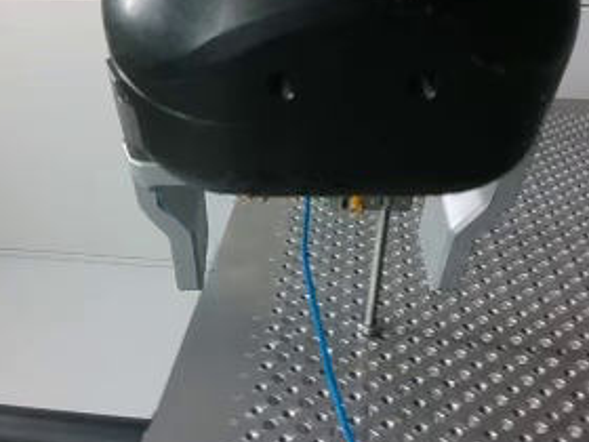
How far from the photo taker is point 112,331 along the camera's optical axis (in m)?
1.482

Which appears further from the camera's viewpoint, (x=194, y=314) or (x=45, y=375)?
(x=45, y=375)

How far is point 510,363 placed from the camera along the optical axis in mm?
439

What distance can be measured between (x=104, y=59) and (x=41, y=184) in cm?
39.3

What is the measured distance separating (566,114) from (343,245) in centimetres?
43.6

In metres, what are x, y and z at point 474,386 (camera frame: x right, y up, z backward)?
(0.117, -0.108, -0.420)

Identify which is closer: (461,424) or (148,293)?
(461,424)

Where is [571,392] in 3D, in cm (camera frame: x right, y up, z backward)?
(17.8, -11.0, -41.7)

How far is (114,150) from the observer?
1.500m

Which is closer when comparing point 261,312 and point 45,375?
point 261,312

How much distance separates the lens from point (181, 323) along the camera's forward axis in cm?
151.1

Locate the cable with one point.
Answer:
(320, 325)

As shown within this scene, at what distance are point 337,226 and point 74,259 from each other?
128.3cm

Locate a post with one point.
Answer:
(377, 278)

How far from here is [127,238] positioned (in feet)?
5.377

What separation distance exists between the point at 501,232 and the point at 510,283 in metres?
0.077

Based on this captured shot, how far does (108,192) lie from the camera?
1.567 meters

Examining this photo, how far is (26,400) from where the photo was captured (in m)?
1.304

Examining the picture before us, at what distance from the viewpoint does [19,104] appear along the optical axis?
1461 mm
